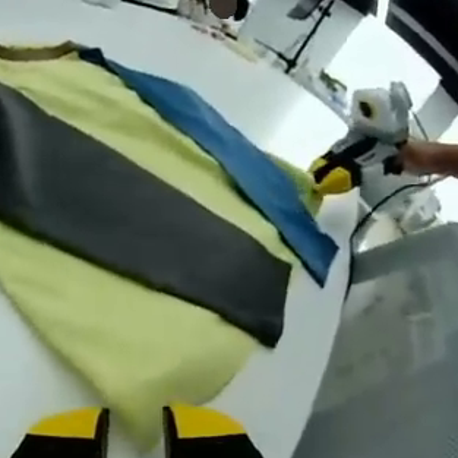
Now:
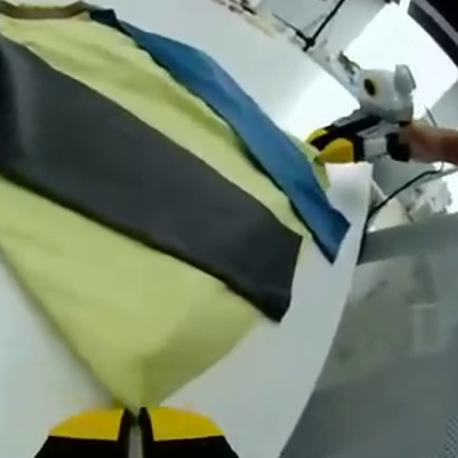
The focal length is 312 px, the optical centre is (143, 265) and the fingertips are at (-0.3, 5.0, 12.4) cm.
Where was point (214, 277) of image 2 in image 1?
[210, 311]
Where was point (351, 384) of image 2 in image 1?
[350, 400]
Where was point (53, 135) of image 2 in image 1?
[52, 182]
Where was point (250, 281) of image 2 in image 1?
[245, 312]
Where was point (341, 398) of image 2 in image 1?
[340, 416]
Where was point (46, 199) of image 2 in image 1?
[48, 246]
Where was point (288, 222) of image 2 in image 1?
[277, 252]
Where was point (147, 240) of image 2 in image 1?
[145, 281]
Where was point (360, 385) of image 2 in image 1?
[359, 400]
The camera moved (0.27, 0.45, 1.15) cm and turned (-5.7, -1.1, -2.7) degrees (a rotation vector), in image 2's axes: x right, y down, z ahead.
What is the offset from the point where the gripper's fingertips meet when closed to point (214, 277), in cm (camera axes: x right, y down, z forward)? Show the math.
Match in image 1: (210, 311)
Lens distortion: small
Corrected for the turn = (210, 311) rotated by (5.7, 1.1, 2.7) degrees = (214, 283)
Parallax in y = 283 − 277 = 6 px, too small to triangulate
Depth by eye ≈ 17.7 cm
Right of the camera = (x − centre x) × depth / focal length = (214 − 143) × 17.7 / 312 = 4.0 cm
Down from the camera = (y − centre y) × depth / focal length = (277 − 265) × 17.7 / 312 = 0.7 cm
From the fingertips = (right, down, depth) − fingertips = (4.0, 0.7, 17.7) − (-0.3, 5.0, 12.4) = (4.3, -4.3, 5.3) cm
If I closed now, would that point be between the fingertips? no
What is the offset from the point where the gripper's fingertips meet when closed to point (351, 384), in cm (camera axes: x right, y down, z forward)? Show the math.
Match in image 1: (350, 400)
Lens distortion: too large to triangulate
Depth by eye ≈ 16.9 cm
Right of the camera ≈ 14.4 cm
Down from the camera ≈ 8.2 cm
From the fingertips = (right, down, depth) − fingertips = (14.4, 8.2, 16.9) − (-0.3, 5.0, 12.4) = (14.7, 3.2, 4.5) cm
If I closed now, would that point be between the fingertips? no
